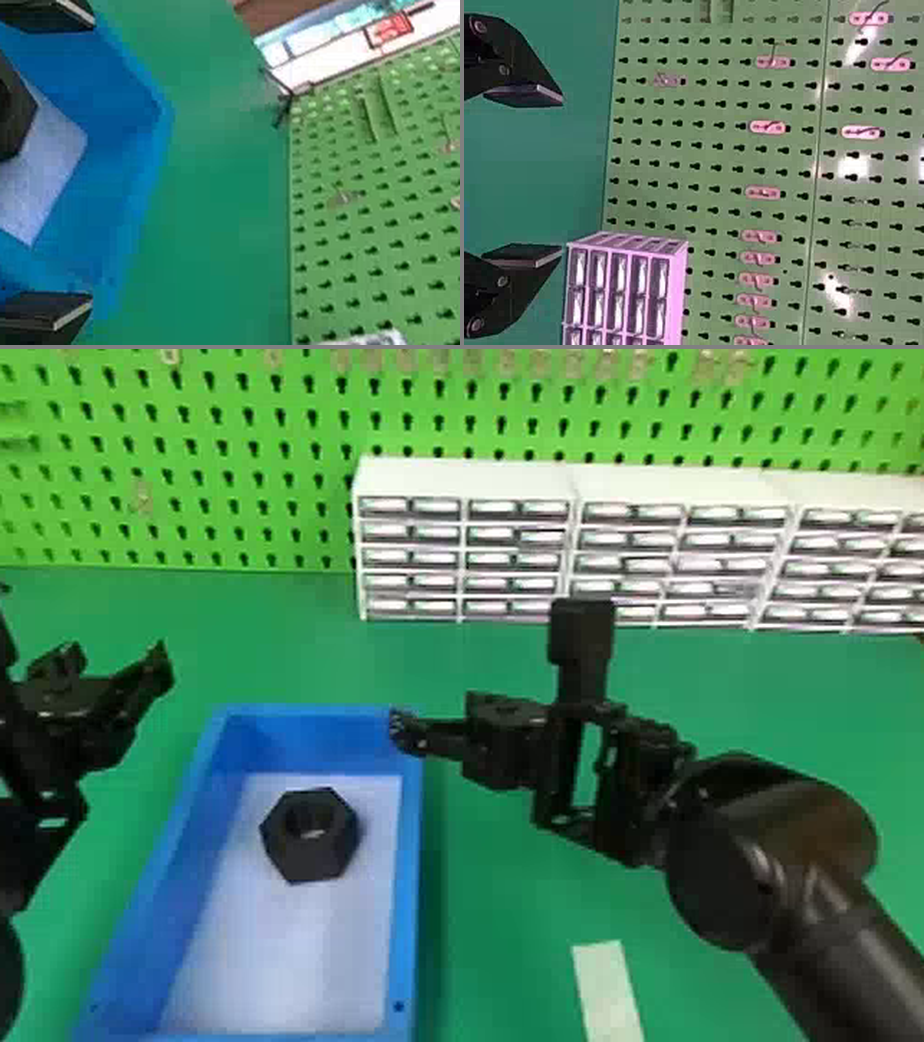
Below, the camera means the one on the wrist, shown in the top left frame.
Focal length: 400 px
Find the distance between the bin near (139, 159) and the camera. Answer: 35.9 cm
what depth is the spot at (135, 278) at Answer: 44.2 cm
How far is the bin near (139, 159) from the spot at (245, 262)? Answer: 36.2 cm
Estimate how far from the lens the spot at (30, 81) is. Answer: 38.8 cm
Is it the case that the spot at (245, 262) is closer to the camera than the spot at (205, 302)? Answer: no
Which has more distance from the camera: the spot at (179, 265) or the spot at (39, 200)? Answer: the spot at (179, 265)
